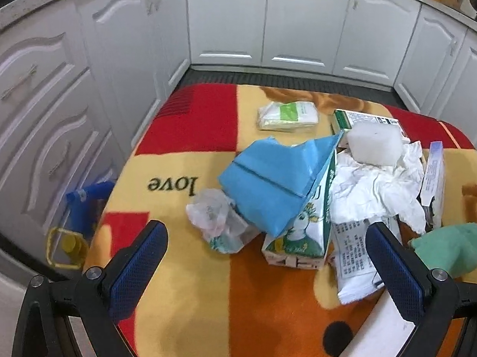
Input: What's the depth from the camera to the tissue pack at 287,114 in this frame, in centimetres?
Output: 29.7cm.
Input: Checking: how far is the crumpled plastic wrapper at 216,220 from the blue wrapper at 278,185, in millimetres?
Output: 60mm.
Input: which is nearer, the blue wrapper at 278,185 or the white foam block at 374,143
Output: The blue wrapper.
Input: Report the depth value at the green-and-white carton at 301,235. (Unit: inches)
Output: 6.7in.
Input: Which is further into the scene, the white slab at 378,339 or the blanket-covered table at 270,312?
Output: The blanket-covered table.
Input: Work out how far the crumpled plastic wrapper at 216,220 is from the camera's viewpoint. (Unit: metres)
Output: 0.190m.
